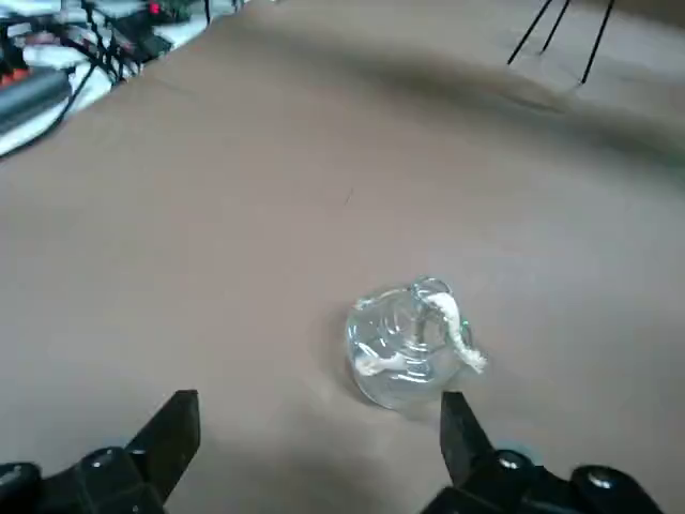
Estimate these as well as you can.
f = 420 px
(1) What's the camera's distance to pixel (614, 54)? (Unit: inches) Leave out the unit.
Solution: 28.4
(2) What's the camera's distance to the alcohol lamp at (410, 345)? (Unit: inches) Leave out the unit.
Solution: 9.6
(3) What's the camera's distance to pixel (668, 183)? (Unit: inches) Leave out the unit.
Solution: 18.9
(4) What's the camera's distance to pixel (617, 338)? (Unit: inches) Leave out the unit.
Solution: 12.9
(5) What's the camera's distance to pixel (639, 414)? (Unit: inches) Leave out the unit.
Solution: 11.4
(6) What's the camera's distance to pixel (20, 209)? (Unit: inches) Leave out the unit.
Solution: 13.0
